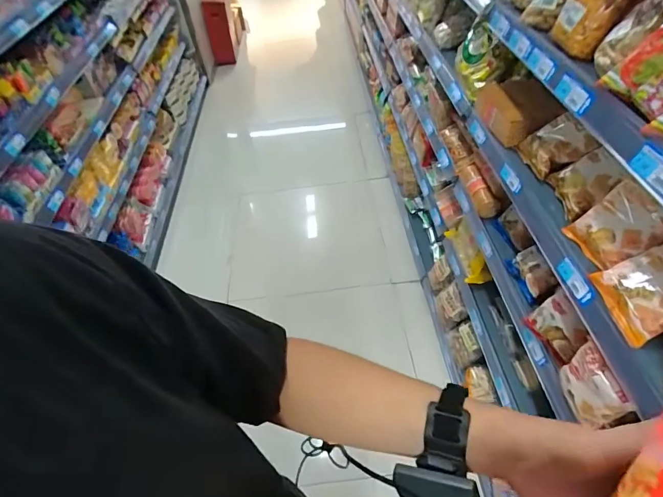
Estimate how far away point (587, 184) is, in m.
0.780
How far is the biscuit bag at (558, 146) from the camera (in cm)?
89.2
